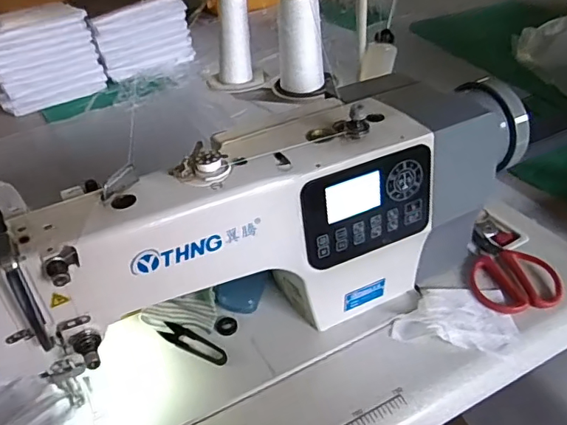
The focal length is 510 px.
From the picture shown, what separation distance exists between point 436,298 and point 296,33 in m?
0.495

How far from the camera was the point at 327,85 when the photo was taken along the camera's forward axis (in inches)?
37.59

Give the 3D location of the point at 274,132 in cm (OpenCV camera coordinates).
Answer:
(-1.0, -8.5, 54.3)

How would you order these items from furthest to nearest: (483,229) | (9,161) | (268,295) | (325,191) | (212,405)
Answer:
(9,161)
(483,229)
(268,295)
(212,405)
(325,191)

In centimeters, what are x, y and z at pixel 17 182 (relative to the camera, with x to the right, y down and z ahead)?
(-128.0, -14.4, 242.4)

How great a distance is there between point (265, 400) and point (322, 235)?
0.186 metres

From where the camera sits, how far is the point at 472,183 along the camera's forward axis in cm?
60.3

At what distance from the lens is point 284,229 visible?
19.40 inches

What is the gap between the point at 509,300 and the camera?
0.629 meters

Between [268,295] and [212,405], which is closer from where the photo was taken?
[212,405]

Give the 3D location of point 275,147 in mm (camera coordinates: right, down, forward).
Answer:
(-8, -65, 511)

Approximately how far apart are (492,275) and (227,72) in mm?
574

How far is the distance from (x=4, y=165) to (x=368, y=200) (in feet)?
7.736

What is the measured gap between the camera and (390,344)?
58.8 cm

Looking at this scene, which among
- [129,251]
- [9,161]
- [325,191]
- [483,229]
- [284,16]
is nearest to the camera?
[129,251]

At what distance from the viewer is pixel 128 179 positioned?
47.5 cm

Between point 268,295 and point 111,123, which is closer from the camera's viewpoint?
point 268,295

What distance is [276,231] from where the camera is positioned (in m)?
0.490

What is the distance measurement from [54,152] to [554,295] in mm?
2402

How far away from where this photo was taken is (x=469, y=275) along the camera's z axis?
0.666 meters

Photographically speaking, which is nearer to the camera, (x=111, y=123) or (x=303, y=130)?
(x=303, y=130)

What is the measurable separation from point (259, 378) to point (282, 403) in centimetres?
4.0

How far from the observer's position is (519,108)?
1.950 feet
